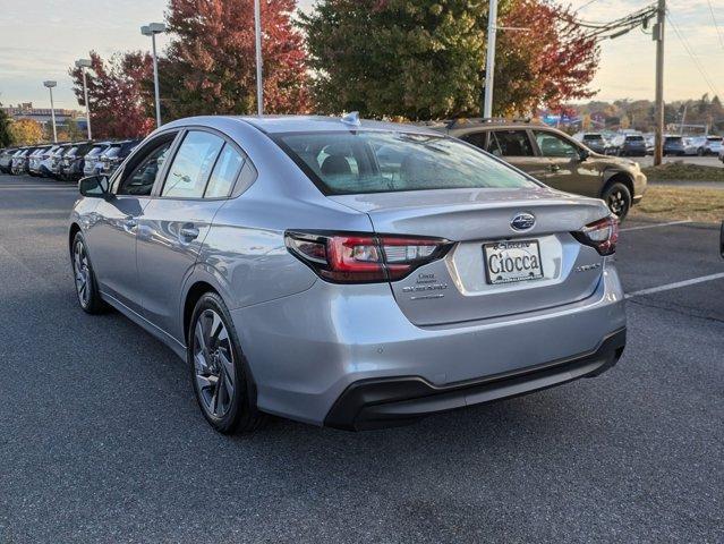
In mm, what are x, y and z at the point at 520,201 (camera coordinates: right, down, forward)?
(703, -314, 3027)

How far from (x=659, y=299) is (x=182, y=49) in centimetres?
2692

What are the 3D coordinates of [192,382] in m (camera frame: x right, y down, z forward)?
(-0.96, 0.62, 3.84)

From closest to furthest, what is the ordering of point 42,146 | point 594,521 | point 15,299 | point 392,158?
point 594,521
point 392,158
point 15,299
point 42,146

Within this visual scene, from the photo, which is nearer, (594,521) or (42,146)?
(594,521)

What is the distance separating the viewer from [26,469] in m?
3.11

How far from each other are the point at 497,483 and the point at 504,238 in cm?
107

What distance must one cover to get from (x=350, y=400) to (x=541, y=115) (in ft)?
67.1

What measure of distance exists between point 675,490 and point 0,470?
2.99 m

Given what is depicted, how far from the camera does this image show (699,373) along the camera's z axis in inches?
170

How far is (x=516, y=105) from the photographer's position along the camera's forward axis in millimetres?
17906

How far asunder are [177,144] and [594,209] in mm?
2501

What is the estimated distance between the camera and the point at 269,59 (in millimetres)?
30531

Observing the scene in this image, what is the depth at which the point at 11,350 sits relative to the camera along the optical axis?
4.86 m

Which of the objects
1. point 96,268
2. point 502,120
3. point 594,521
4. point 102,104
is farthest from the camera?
point 102,104

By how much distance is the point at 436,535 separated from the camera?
2584 mm

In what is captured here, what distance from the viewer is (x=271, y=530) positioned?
2635mm

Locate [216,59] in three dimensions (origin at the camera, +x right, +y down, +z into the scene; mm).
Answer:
(-6232, -9129, 29344)

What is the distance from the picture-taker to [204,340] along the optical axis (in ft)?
11.6

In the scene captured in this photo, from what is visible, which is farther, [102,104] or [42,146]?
[102,104]

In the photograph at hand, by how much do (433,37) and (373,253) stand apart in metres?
14.5

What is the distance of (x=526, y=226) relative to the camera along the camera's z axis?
2.94 meters

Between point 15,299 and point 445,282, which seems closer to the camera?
point 445,282
